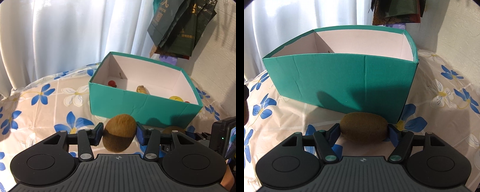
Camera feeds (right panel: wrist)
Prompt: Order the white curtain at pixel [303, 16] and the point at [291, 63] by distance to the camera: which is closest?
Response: The point at [291, 63].

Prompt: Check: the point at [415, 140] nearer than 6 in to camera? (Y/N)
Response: Y.

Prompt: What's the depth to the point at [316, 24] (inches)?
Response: 14.8 in.

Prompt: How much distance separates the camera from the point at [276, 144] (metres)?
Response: 0.140 m.

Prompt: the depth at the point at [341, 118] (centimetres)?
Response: 18.3 cm.

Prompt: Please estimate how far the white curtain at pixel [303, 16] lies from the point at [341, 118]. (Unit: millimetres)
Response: 469 mm.

